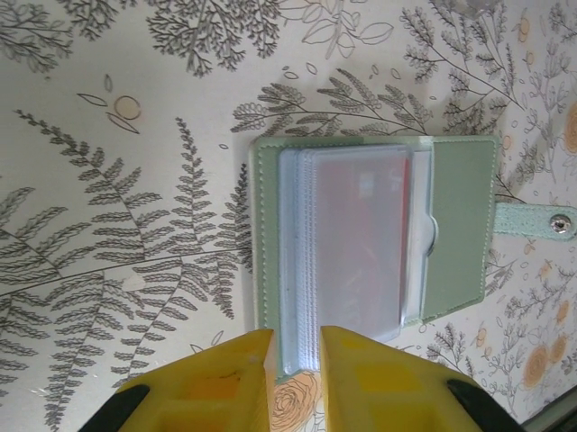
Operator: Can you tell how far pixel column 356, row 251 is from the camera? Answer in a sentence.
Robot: The camera depth at pixel column 356, row 251 is 15.2 cm.
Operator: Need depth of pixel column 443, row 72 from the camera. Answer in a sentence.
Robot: From where the picture was taken, pixel column 443, row 72 is about 18.1 cm away.
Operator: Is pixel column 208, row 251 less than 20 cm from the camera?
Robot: yep
